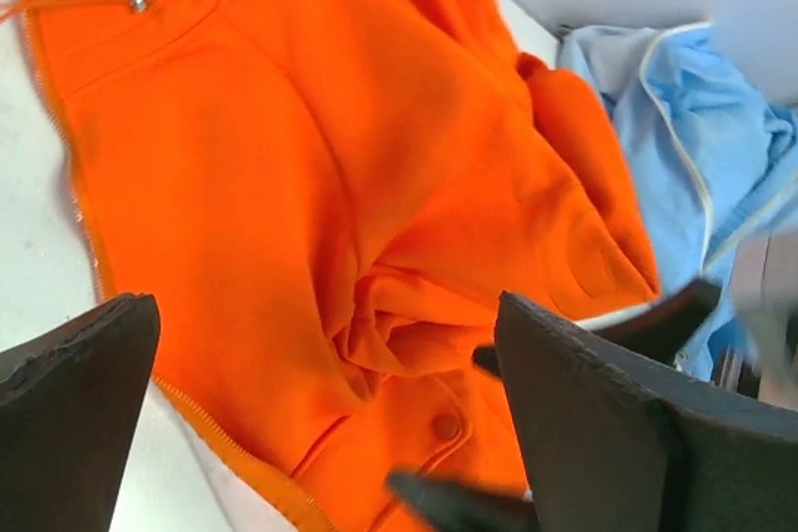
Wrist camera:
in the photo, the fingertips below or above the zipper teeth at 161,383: above
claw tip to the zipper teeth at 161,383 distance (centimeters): 20
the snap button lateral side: right
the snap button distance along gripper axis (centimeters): 8
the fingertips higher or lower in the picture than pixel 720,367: higher
